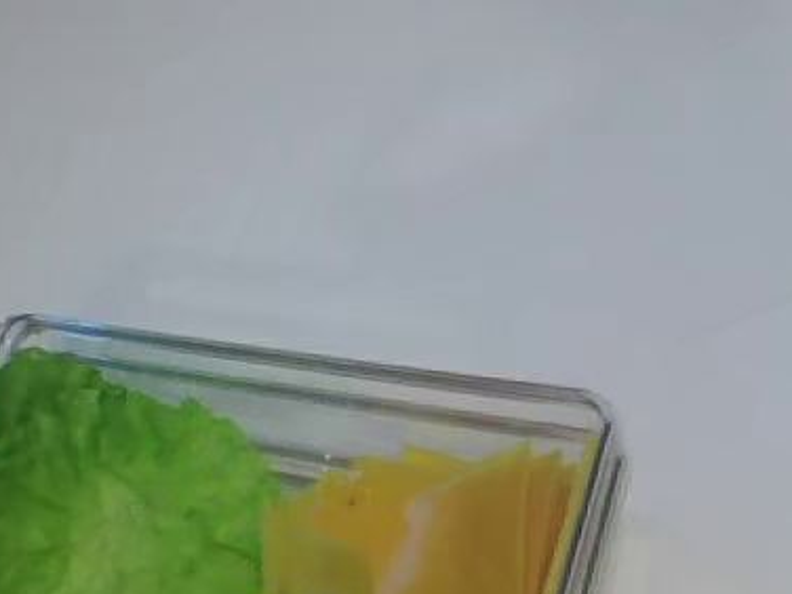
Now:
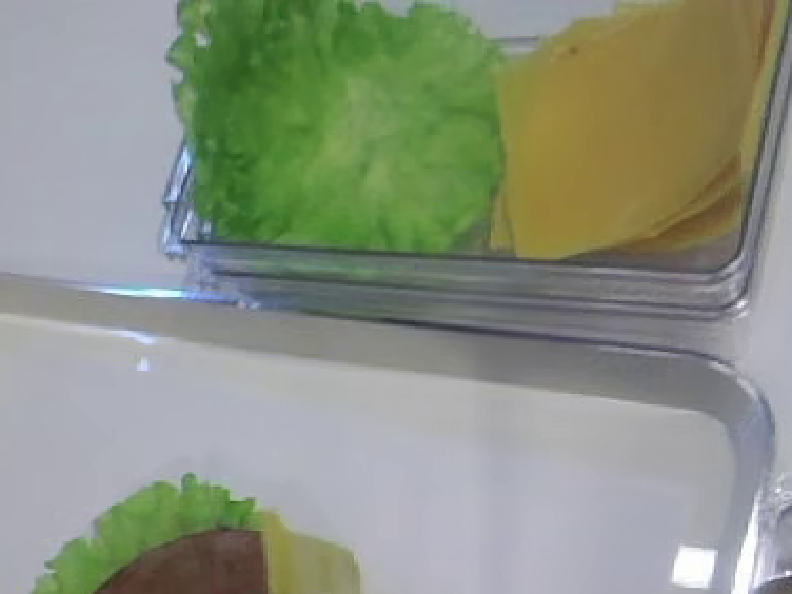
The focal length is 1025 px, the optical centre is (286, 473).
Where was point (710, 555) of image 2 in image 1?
out of view
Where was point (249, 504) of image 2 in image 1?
out of view
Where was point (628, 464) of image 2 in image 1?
out of view
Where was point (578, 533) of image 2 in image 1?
out of view
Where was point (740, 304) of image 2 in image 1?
out of view
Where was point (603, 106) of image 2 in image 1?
out of view
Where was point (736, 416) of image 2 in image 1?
out of view
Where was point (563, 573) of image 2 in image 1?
out of view
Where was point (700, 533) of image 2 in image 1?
out of view
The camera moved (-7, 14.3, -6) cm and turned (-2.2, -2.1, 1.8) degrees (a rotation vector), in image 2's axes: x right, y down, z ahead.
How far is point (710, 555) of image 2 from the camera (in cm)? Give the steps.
Match in image 1: out of view, so can't triangulate
Depth: about 32.0 cm
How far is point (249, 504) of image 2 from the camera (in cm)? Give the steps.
Match in image 1: out of view, so can't triangulate
Depth: about 37.2 cm
